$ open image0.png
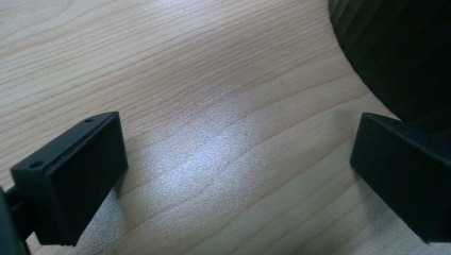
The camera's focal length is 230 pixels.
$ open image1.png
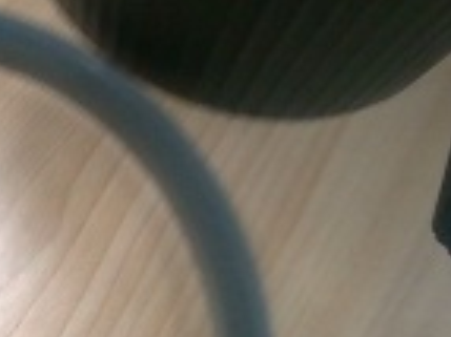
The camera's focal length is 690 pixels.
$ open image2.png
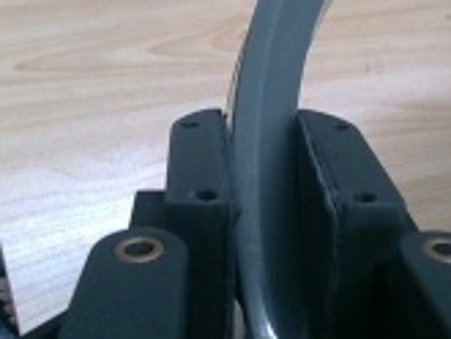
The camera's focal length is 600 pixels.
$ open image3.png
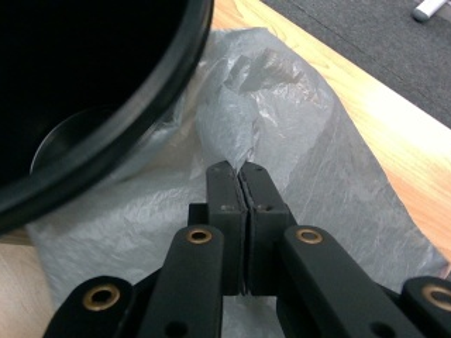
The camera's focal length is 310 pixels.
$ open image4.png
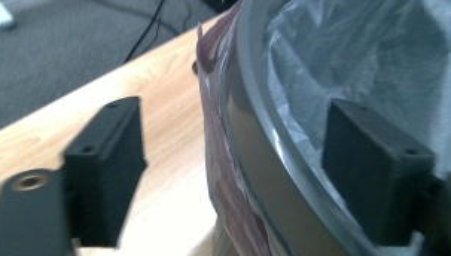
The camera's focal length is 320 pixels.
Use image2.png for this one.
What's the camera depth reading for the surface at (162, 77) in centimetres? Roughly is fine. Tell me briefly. Roughly 35 centimetres from the viewpoint.
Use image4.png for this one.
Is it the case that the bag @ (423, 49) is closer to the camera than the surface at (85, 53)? Yes.
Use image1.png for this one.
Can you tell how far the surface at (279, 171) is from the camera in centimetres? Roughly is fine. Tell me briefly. Somewhere near 27 centimetres.
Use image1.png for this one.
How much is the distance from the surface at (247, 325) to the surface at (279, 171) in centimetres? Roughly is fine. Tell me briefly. Somewhere around 6 centimetres.
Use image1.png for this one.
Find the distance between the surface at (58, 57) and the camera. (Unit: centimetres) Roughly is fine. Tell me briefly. Approximately 26 centimetres.
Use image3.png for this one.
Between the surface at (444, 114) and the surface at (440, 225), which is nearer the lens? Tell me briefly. The surface at (440, 225), I think.
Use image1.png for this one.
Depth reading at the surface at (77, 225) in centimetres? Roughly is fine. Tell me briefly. About 24 centimetres from the camera.
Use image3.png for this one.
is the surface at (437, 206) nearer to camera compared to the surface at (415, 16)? Yes.
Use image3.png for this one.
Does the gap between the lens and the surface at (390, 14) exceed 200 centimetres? No.
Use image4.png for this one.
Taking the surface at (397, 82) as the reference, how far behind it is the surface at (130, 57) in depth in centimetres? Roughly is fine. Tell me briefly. Just about 114 centimetres.
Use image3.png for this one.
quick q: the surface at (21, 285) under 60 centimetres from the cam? Yes.
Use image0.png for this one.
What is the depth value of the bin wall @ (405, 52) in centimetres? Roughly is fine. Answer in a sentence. I'd say 9 centimetres.
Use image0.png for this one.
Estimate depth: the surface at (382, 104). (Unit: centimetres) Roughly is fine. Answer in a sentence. I'd estimate 11 centimetres.
